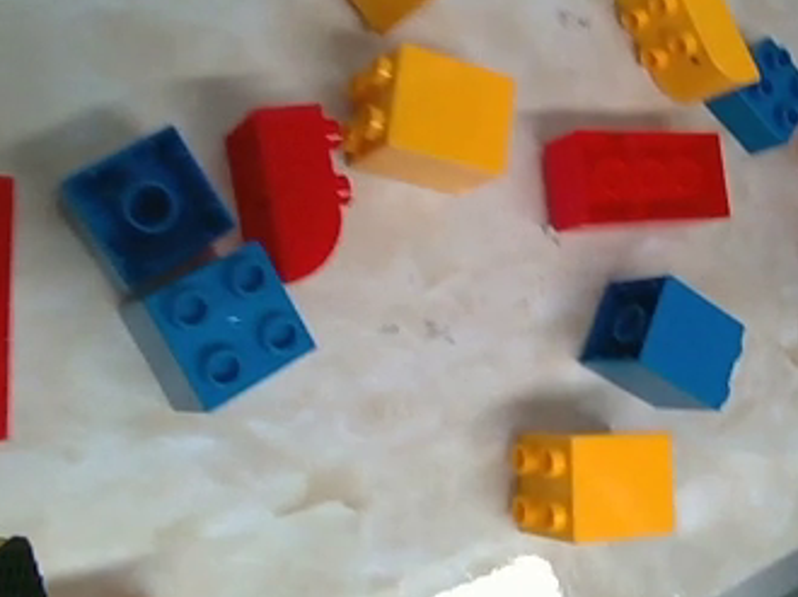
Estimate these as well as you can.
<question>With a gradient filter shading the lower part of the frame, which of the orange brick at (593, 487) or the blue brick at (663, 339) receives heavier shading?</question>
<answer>the orange brick</answer>
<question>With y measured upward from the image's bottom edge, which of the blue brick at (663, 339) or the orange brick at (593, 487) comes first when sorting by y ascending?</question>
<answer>the orange brick</answer>
